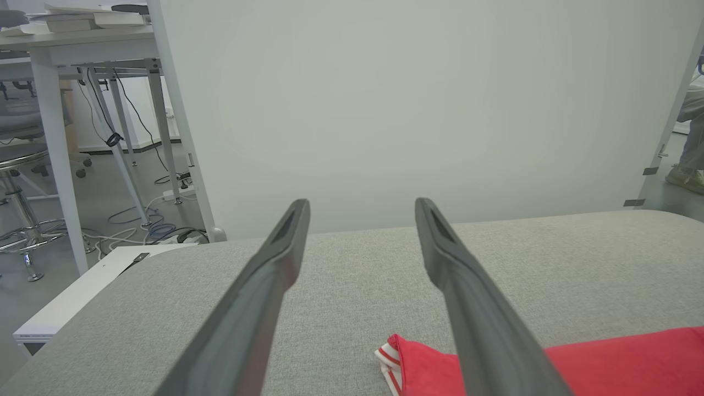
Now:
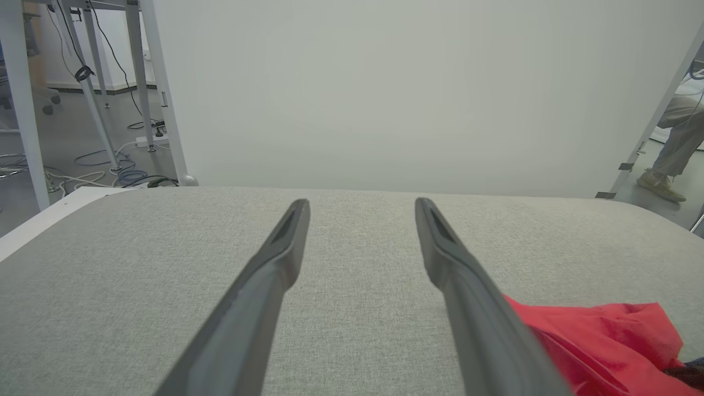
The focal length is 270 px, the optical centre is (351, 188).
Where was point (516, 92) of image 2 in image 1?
[523, 113]
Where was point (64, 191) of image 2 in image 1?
[99, 251]
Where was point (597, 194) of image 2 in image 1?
[625, 203]
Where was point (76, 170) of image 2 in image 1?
[109, 229]
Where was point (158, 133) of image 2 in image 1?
[183, 185]
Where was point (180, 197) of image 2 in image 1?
[213, 255]
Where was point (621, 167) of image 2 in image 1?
[645, 172]
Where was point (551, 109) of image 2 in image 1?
[562, 125]
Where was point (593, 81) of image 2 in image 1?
[600, 93]
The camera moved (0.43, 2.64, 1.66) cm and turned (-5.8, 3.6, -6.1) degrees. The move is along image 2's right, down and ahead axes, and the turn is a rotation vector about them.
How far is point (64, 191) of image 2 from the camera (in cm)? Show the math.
Same point in image 1: (99, 251)
Lens distortion: too large to triangulate
Depth by eye ≈ 101.9 cm
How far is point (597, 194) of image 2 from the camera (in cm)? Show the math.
Same point in image 1: (625, 203)
Lens distortion: too large to triangulate
Depth by eye ≈ 75.2 cm
